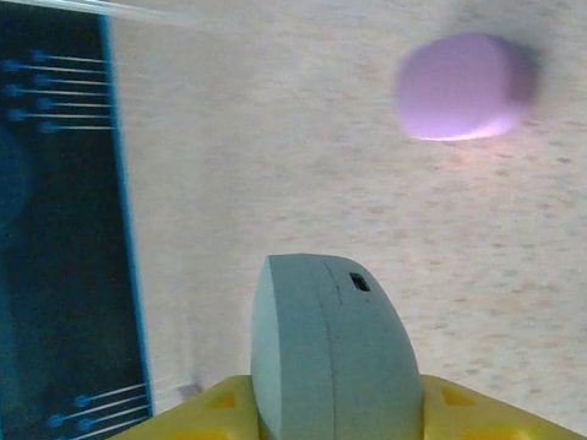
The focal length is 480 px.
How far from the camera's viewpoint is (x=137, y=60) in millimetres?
640

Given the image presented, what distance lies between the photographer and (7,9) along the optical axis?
75.9cm

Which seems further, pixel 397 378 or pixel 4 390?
pixel 4 390

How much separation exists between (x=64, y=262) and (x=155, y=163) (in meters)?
0.273

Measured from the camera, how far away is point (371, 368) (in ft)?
0.252

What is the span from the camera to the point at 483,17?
199 mm

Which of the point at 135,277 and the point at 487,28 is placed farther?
the point at 135,277

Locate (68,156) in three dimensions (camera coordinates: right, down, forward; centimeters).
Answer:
(-35.4, -10.0, 78.6)

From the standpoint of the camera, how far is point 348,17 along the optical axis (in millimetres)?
274

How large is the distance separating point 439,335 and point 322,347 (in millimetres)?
176

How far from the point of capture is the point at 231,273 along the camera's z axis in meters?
0.450

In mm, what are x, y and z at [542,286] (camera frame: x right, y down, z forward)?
(101, 27, 185)

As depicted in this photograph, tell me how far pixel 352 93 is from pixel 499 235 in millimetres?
124

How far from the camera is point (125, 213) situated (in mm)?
821

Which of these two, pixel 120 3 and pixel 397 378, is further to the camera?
pixel 120 3

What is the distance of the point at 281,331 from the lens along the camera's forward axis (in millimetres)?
80

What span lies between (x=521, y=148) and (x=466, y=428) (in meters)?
0.150

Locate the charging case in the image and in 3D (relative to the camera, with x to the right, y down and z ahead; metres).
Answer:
[332, 408], at (0.006, 0.029, 0.073)
